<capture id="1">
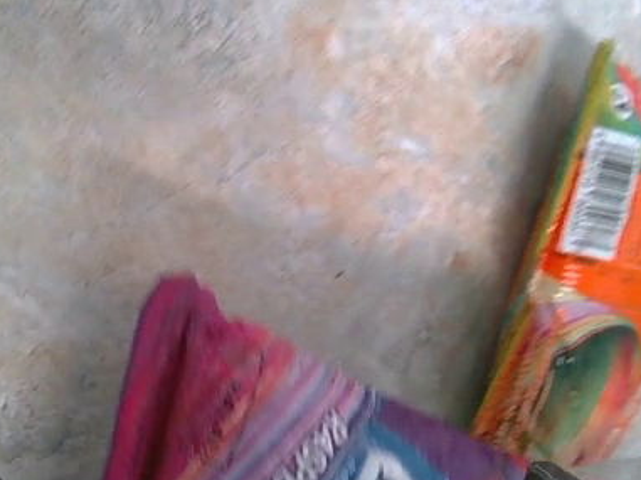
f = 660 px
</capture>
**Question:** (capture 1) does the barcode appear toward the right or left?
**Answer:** right

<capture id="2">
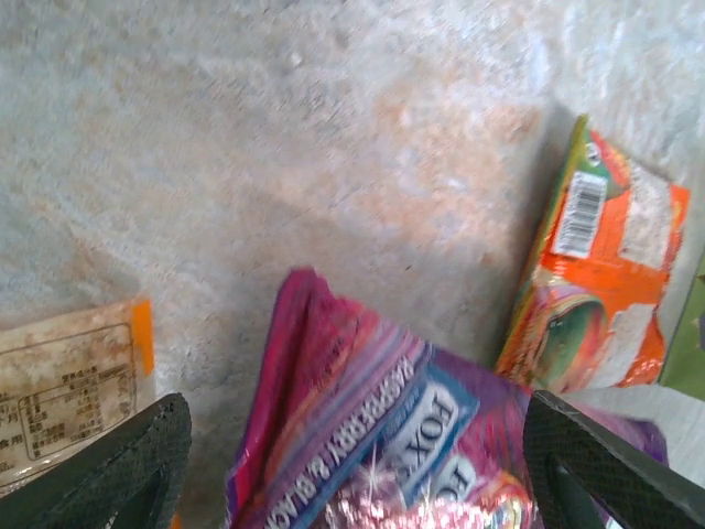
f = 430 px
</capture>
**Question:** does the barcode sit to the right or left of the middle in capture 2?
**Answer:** right

